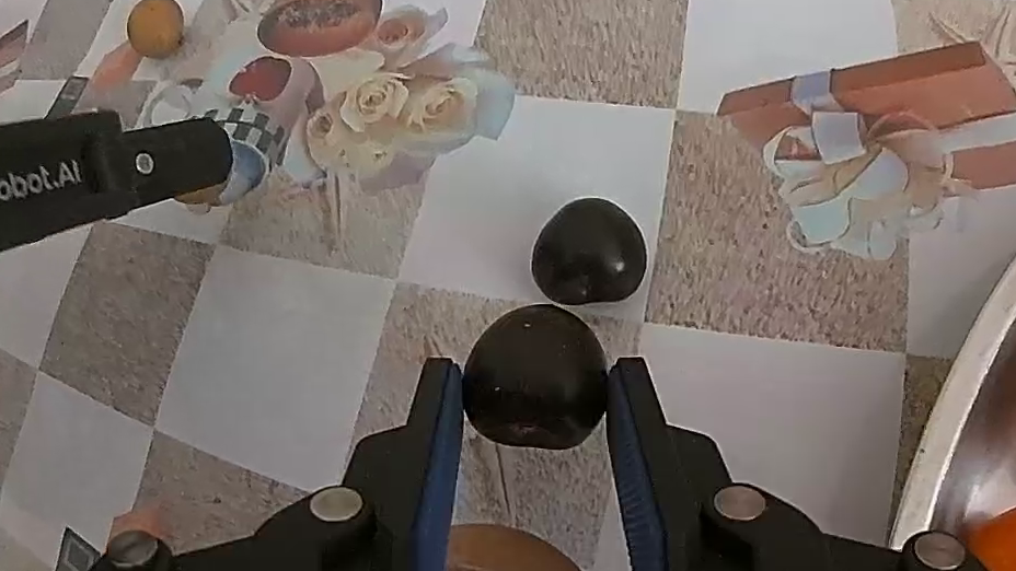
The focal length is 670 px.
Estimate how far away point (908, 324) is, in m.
0.143
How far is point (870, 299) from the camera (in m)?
0.148
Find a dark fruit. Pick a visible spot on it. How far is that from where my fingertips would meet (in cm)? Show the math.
Where the fingertips would meet: pixel (532, 391), depth: about 12.9 cm
Dark fruit: pixel (532, 374), depth: about 11.9 cm
Forward = object depth - fingertip depth = 11.9 - 12.9 = -1.0 cm
Right of the fingertips: about 0.0 cm
Down from the fingertips: about -0.6 cm
Total distance = sqrt(forward^2 + right^2 + down^2) = sqrt((-1.0)^2 + 0.0^2 + (-0.6)^2) = 1.2 cm
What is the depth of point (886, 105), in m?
0.168
